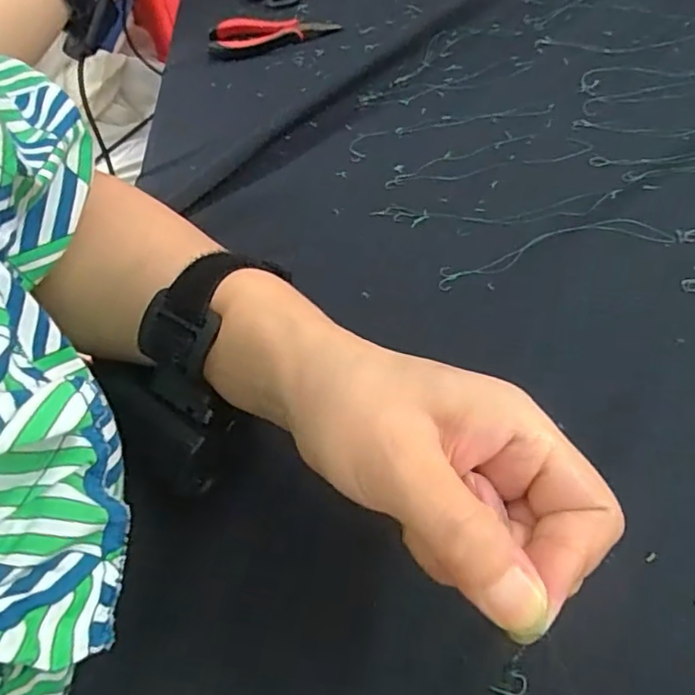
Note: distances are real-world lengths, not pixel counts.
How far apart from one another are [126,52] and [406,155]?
2.210ft

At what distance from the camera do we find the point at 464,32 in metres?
0.482

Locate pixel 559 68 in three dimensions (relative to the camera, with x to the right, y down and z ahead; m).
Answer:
(0.177, -0.233, 0.440)

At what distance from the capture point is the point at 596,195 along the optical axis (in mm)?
361

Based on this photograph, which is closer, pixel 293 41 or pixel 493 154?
pixel 493 154

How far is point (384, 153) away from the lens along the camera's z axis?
1.345ft

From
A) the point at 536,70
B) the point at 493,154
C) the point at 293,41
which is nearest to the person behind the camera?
the point at 493,154

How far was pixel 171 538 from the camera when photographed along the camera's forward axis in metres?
0.274

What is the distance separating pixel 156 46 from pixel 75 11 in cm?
32.2

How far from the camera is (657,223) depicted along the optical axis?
0.338m

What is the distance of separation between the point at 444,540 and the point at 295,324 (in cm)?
10.2

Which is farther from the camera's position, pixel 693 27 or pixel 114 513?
pixel 693 27

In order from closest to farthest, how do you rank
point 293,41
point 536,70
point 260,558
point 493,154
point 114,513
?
point 114,513, point 260,558, point 493,154, point 536,70, point 293,41

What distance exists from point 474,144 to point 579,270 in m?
0.135

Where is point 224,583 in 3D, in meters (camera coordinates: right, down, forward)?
(-0.054, 0.104, 0.272)

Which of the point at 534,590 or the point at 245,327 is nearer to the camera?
the point at 534,590

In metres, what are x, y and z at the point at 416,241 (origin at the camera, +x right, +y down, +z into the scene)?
(0.046, -0.070, 0.362)

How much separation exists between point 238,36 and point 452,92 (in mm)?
212

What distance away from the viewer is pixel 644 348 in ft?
0.970

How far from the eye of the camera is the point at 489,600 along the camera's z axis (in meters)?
0.153

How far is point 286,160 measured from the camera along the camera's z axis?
16.47 inches

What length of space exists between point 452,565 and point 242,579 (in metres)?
0.147

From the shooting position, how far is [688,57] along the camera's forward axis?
0.430 metres
